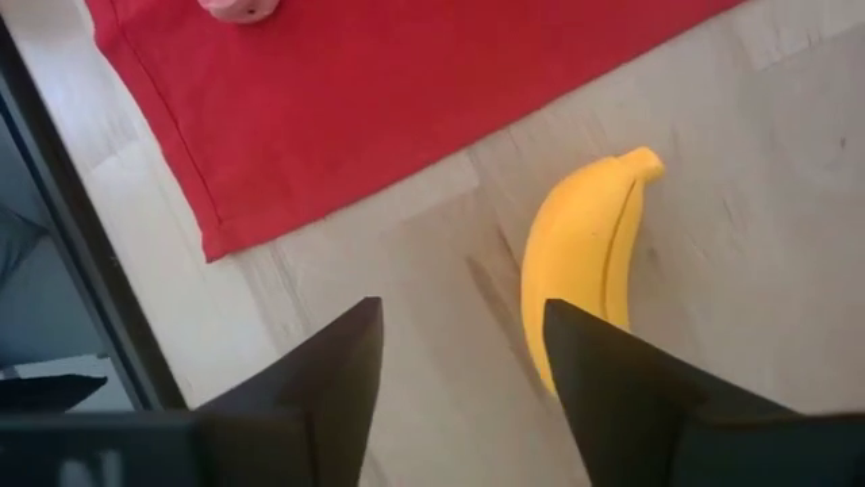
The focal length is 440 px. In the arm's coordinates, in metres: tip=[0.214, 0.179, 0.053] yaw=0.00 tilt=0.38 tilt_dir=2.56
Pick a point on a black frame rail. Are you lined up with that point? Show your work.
Black frame rail: pixel (81, 271)
Going straight down, the gripper lands at: (511, 265)
Error right in the picture ~ -0.228 m
Error up in the picture ~ -0.017 m
Picture right, in the arm's axes = (cos(yaw), sin(yaw)) = (cos(0.00), sin(0.00)) = (1.000, 0.000)
Picture up, in the arm's axes = (-sin(yaw), cos(yaw)) = (0.000, 1.000)
Move = error right * picture right + error up * picture up = -0.228 * (1.000, 0.000) + (-0.017) * (0.000, 1.000) = (-0.228, -0.017) m
Target = tip + move = (0.214, 0.179) + (-0.228, -0.017) = (-0.014, 0.162) m
Distance to move = sqrt((-0.228)**2 + (-0.017)**2) = 0.229 m
Lined up (within 0.02 m)? 0.229 >= 0.02, so no
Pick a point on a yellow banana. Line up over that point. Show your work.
Yellow banana: pixel (581, 264)
Going straight down, the gripper lands at: (511, 265)
Error right in the picture ~ 0.026 m
Error up in the picture ~ 0.008 m
Picture right, in the arm's axes = (cos(yaw), sin(yaw)) = (cos(0.00), sin(0.00)) = (1.000, 0.000)
Picture up, in the arm's axes = (-sin(yaw), cos(yaw)) = (0.000, 1.000)
Move = error right * picture right + error up * picture up = 0.026 * (1.000, 0.000) + 0.008 * (0.000, 1.000) = (0.026, 0.008) m
Target = tip + move = (0.214, 0.179) + (0.026, 0.008) = (0.240, 0.187) m
Distance to move = sqrt(0.026**2 + 0.008**2) = 0.027 m
Lined up before moving (within 0.02 m)? 0.027 >= 0.02, so no
